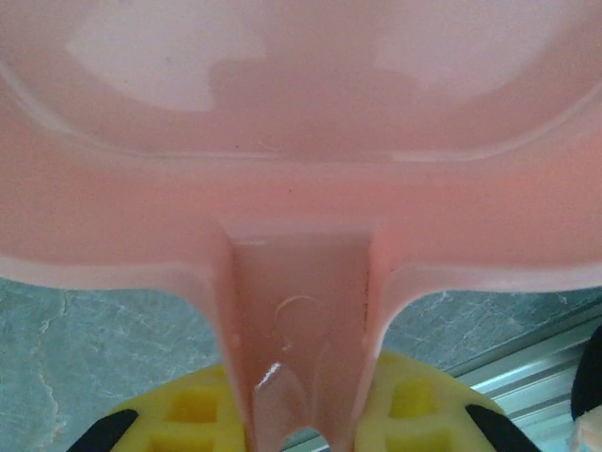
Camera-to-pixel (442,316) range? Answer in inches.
Around 7.4 inches.
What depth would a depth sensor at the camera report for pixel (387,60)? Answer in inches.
Roughly 2.6 inches.
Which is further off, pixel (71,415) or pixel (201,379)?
That would be pixel (71,415).
